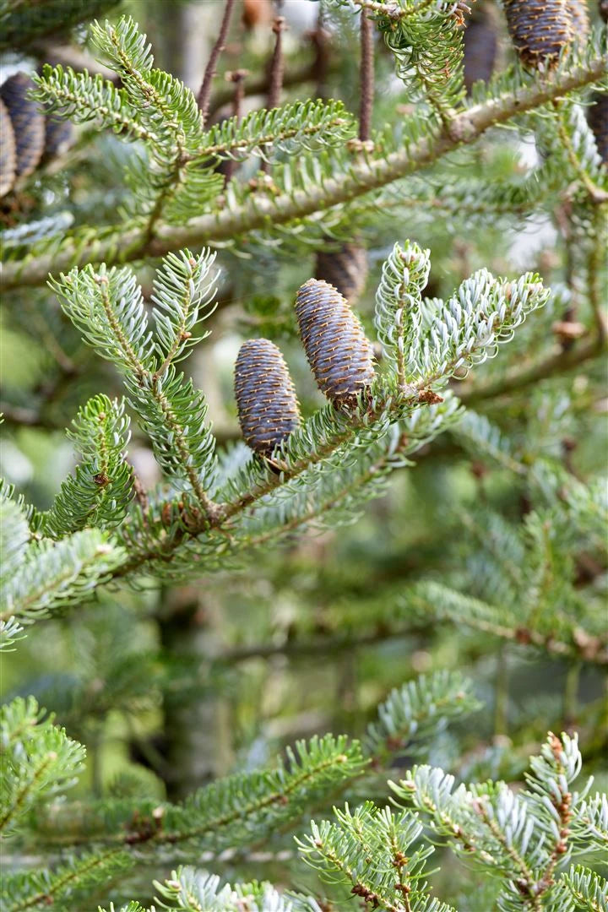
How broad is the pine cone at (333, 343)?
about 3 centimetres
Estimate the physical length of the pine cone at (333, 343) from the picture.
about 6 centimetres
From end to end, how long is the brown twig at (276, 74)?
about 8 centimetres
which is deeper the brown twig at (276, 74) or the pine cone at (333, 343)
the brown twig
Distance of the pine cone at (333, 343) relative to the brown twig at (276, 74)?
about 18 centimetres
